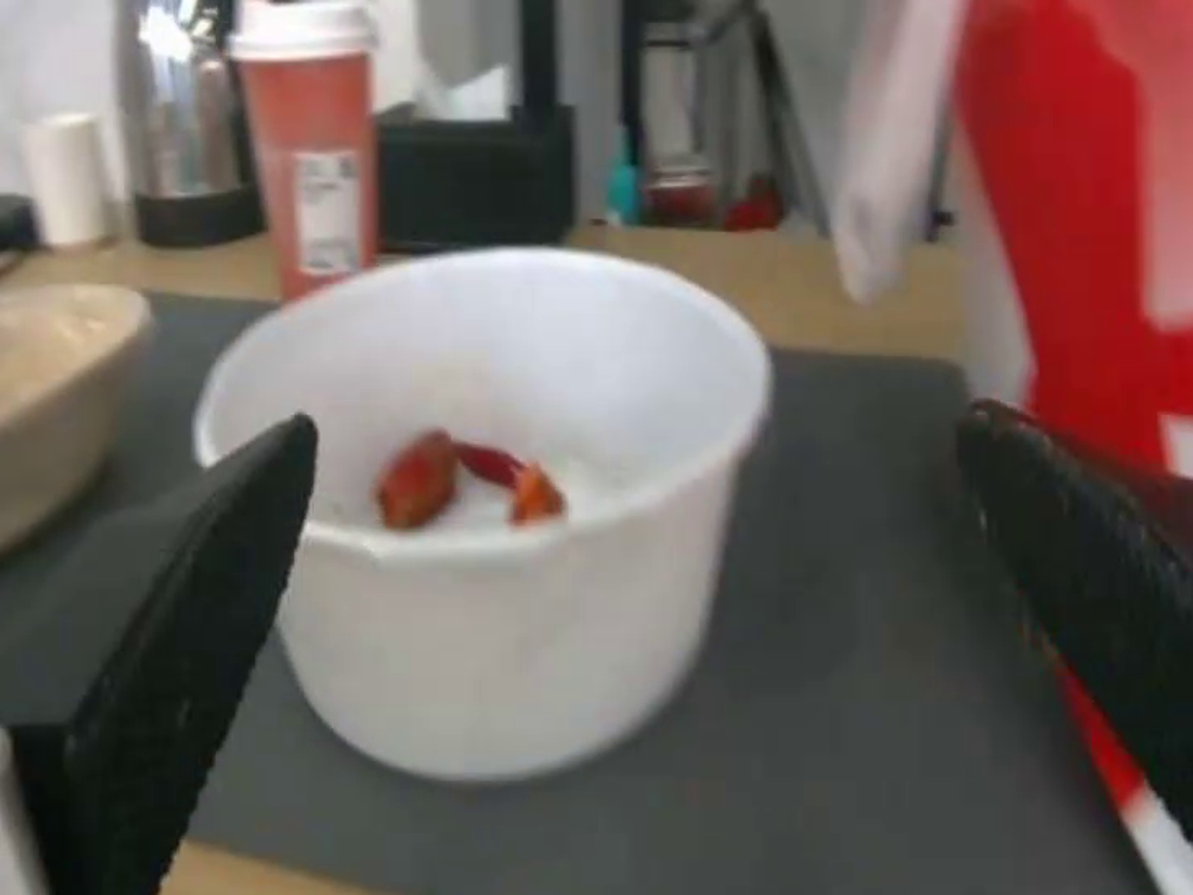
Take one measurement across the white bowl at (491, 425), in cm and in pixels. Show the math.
Real size ≈ 23.0 cm
Endpoints: (416, 258), (629, 734)
Size in the image = √((629 - 416)² + (734 - 258)²) = 521 px
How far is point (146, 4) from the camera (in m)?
0.775
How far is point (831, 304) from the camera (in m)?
0.672
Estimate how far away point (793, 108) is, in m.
2.708
